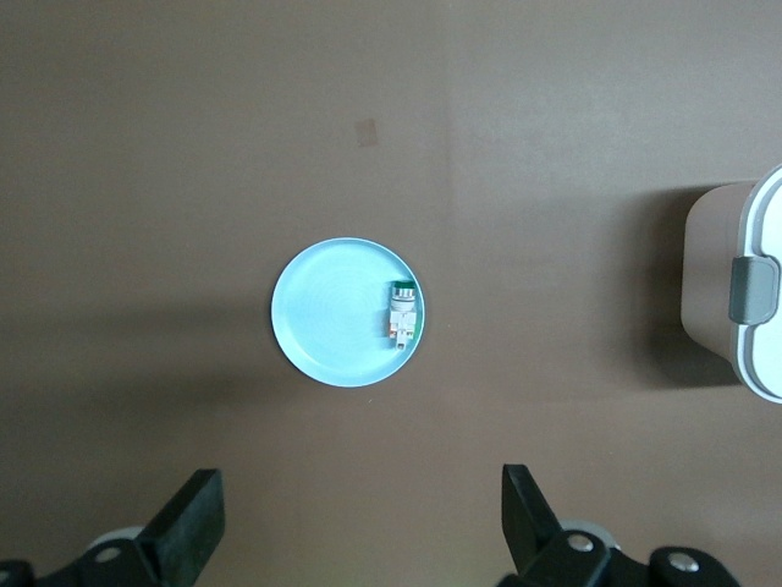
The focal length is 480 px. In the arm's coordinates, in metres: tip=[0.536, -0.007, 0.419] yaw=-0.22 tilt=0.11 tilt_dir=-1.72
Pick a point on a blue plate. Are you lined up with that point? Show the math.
Blue plate: pixel (332, 292)
Where the gripper would land: (383, 283)
Offset right in the image ~ -0.062 m
Offset up in the image ~ -0.010 m
Image right, in the arm's axes = (cos(yaw), sin(yaw)) = (cos(-0.22), sin(-0.22)) = (0.976, -0.218)
Image up, in the arm's axes = (-sin(yaw), cos(yaw)) = (0.218, 0.976)
Move = offset right * image right + offset up * image up = -0.062 * (0.976, -0.218) + (-0.010) * (0.218, 0.976) = (-0.063, 0.004) m
Target = tip + move = (0.536, -0.007) + (-0.063, 0.004) = (0.473, -0.003) m
Distance to move = sqrt((-0.063)**2 + 0.004**2) = 0.063 m
Lined up (within 0.02 m)? 0.063 >= 0.02, so no
